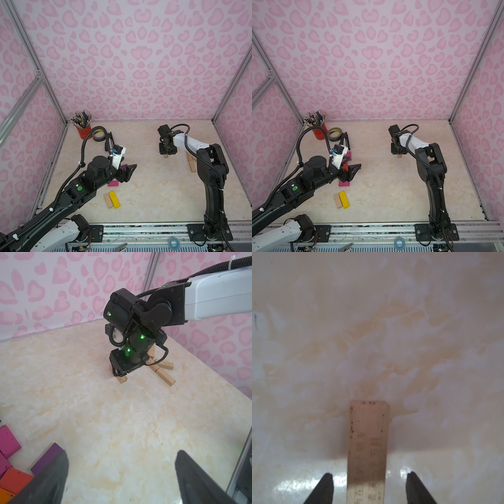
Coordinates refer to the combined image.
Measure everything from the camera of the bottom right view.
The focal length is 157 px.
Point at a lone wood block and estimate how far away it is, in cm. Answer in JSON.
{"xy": [366, 436], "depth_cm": 9.5}
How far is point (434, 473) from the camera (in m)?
0.12
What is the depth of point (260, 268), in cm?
9.0
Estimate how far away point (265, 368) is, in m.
0.10
